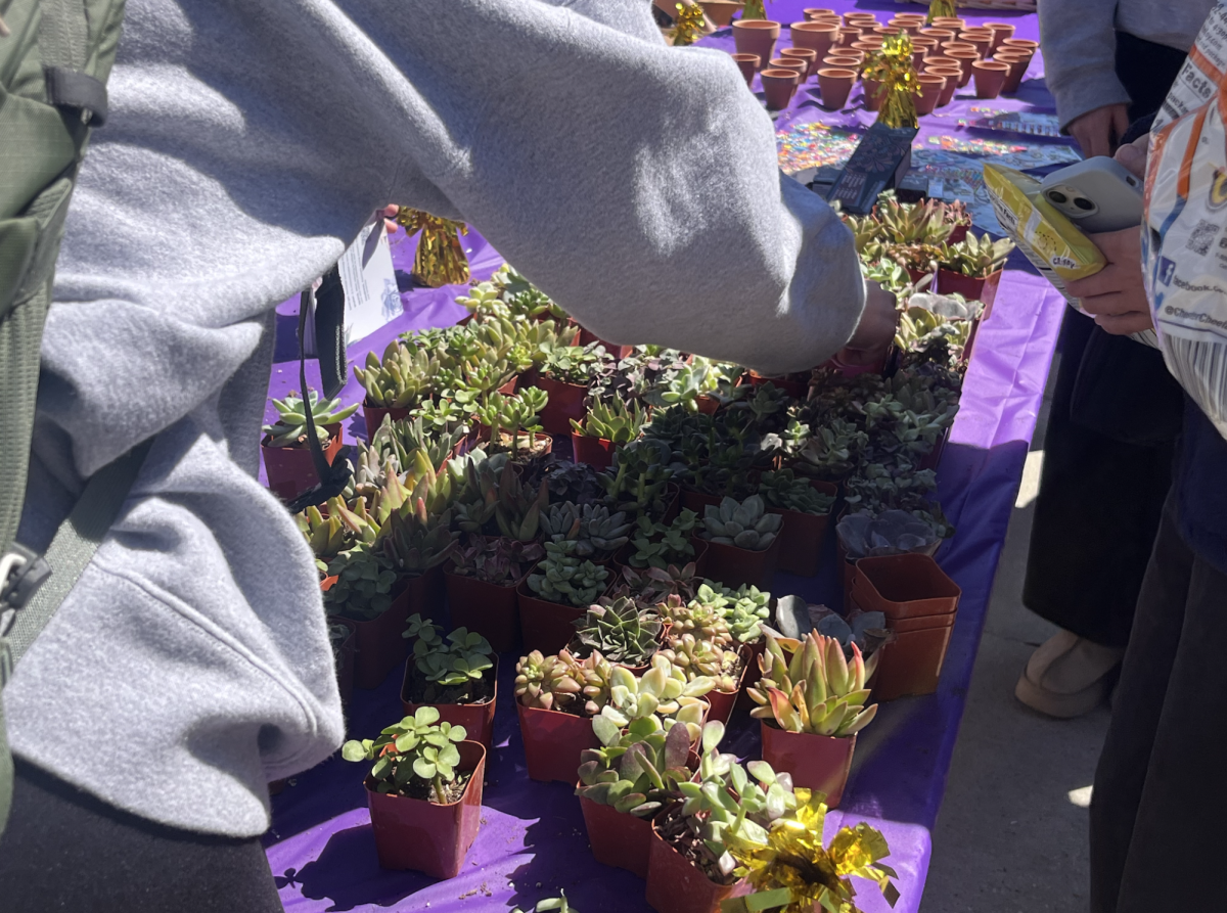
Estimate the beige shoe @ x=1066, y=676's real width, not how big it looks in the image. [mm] It's about 88 mm across.
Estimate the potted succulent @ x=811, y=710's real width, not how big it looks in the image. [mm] It's about 98 mm across.
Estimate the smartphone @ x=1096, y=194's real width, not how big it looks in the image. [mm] It's about 71 mm across.
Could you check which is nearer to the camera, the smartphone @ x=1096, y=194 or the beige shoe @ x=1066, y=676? The smartphone, it seems.
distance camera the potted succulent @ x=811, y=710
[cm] Maybe 106.2 cm.
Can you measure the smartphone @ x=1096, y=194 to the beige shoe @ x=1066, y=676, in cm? Roughly 67.0 cm.
